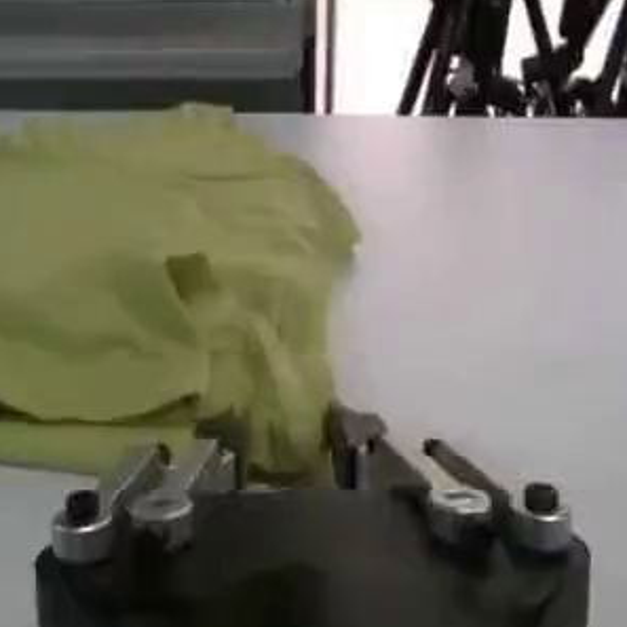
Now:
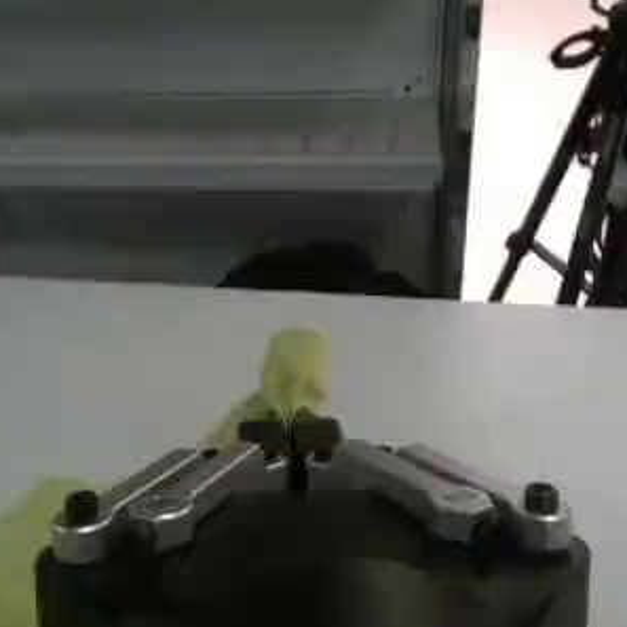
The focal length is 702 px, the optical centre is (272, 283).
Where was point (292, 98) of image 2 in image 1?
[183, 6]
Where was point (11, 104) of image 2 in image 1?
out of view
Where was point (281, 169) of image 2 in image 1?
[163, 61]
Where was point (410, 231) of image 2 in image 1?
hidden
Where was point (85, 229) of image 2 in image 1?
out of view
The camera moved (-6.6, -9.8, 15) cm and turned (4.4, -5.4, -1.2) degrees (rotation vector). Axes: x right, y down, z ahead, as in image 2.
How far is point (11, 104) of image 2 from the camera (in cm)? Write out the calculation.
In image 1: out of view, so can't triangulate
Depth ~ 128.8 cm
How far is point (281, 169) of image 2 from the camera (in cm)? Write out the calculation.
In image 1: (163, 61)
Lens distortion: small
Corrected for the turn = (163, 61) rotated by (-4.4, 5.4, 1.2) degrees = (236, 119)
Disparity in y = 119 - 169 = -50 px
Pixels from centre = 119 - 283 = -164 px
Depth = (focal length * move down - pixels from centre * move ahead) / disparity = (702 * (-9.8) - (-164) * 15) / (-50) = (-6879.6 - (-2460)) / (-50) = -4419.6 / (-50) = 88.4 cm
